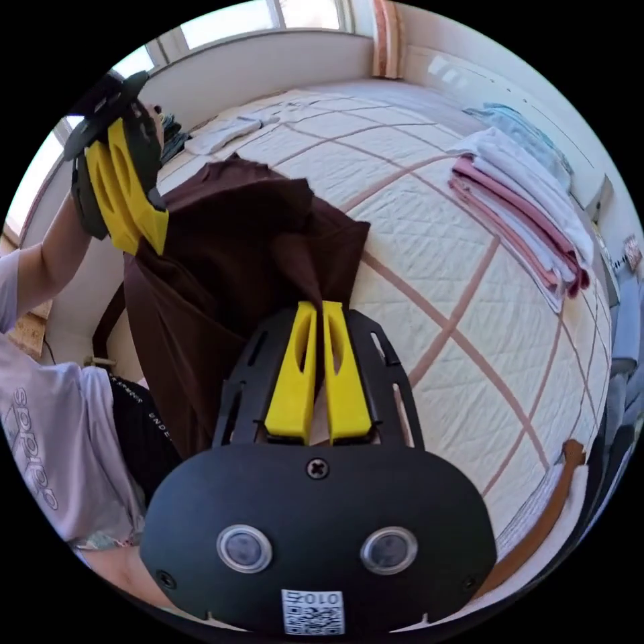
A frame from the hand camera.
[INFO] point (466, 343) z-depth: 6.7 inches
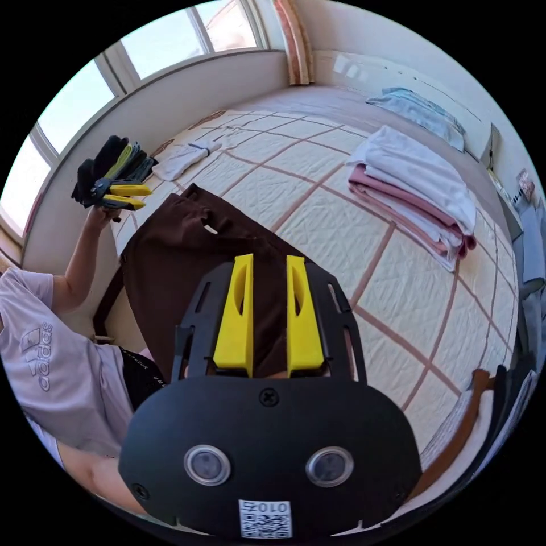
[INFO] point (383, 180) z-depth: 8.5 inches
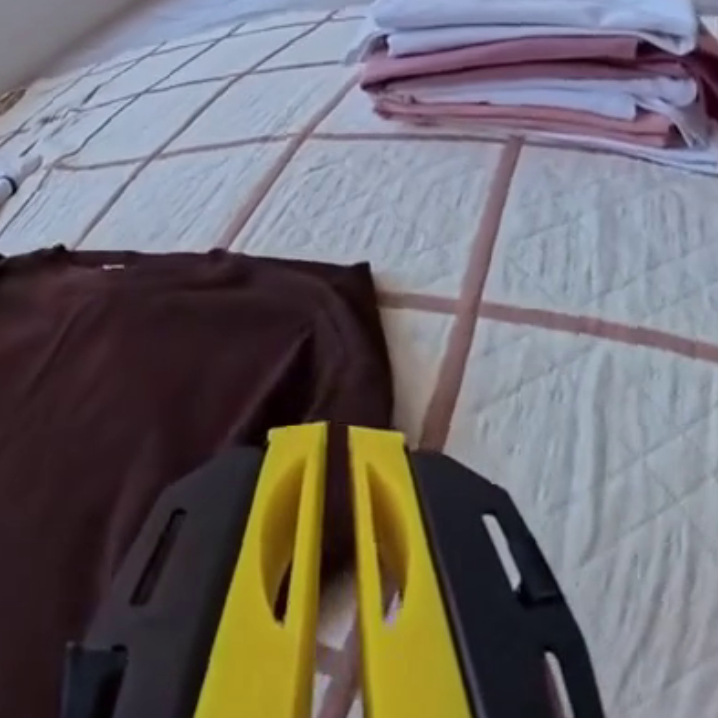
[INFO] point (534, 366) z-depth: 10.4 inches
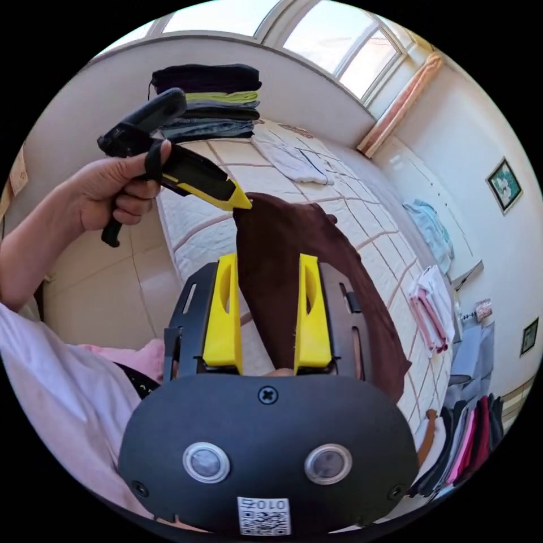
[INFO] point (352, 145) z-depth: 51.5 inches
